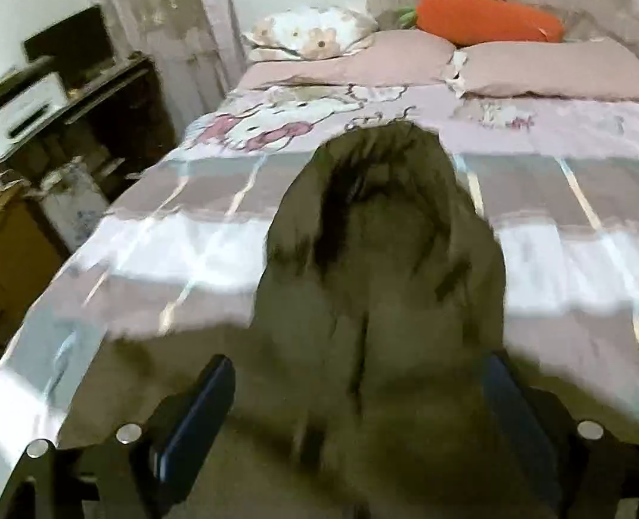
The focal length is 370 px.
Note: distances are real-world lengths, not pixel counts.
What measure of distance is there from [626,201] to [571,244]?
0.548 feet

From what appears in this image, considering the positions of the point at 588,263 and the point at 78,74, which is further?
the point at 78,74

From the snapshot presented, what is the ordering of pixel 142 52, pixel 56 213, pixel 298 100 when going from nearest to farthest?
pixel 298 100
pixel 56 213
pixel 142 52

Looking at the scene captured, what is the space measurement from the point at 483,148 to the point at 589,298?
1.202ft

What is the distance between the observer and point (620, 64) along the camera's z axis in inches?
26.54

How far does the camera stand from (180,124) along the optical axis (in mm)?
1656

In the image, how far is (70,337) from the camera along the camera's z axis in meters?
0.50

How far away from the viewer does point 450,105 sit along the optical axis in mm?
760

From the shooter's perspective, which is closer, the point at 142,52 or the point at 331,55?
the point at 331,55

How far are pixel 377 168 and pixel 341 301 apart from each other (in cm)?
18.3

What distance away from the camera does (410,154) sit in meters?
0.43

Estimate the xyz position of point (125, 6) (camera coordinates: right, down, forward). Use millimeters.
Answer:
(-982, -1201, 1273)

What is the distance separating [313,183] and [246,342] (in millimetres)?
193

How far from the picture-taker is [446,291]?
1.088ft

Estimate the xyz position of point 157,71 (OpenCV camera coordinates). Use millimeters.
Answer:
(-794, -879, 1463)

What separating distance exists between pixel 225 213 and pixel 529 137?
59.0 cm

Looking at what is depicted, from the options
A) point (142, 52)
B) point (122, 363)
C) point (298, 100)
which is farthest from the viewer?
point (142, 52)

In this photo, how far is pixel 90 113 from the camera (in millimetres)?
1421

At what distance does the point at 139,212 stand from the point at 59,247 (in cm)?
86.9

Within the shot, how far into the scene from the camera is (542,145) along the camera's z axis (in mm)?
579

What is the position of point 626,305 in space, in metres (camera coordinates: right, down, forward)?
(0.360, 0.056, 0.320)

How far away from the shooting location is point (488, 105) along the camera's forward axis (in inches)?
28.89

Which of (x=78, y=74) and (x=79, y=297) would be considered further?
(x=78, y=74)
